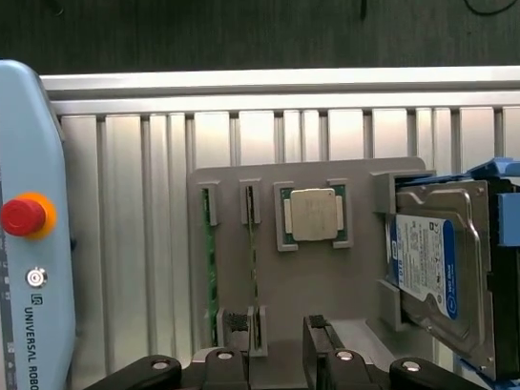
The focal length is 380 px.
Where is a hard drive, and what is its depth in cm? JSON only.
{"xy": [465, 282], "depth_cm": 20.4}
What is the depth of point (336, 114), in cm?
33.5
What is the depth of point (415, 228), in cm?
26.4
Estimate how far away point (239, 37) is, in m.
1.18
